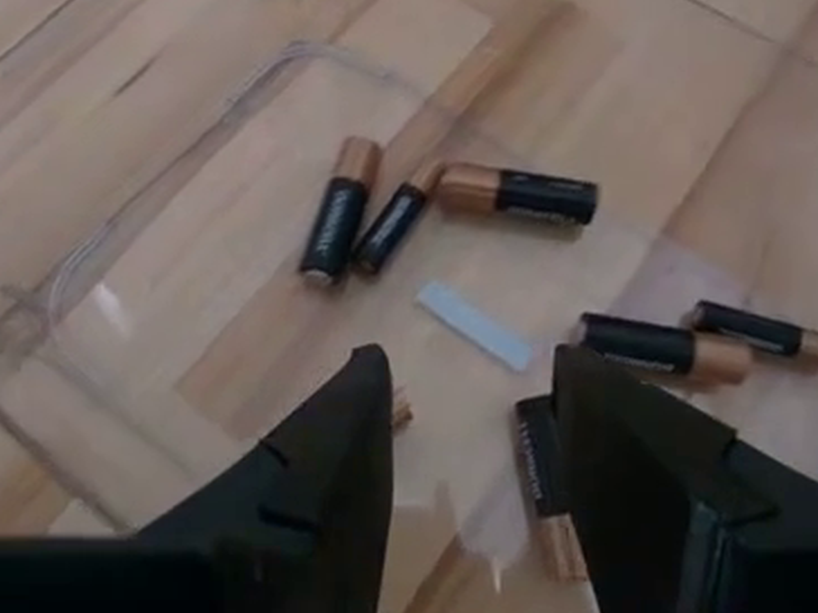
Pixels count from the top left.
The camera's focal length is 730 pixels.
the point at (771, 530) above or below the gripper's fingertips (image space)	below
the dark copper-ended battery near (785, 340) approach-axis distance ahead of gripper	10.0 centimeters
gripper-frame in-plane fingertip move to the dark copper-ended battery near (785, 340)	10.8 centimeters to the right, 4.3 centimeters down
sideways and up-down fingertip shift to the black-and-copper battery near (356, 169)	2.3 centimeters to the left, 0.2 centimeters up
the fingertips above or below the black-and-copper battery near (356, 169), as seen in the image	below
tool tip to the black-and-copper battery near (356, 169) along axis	13.2 centimeters
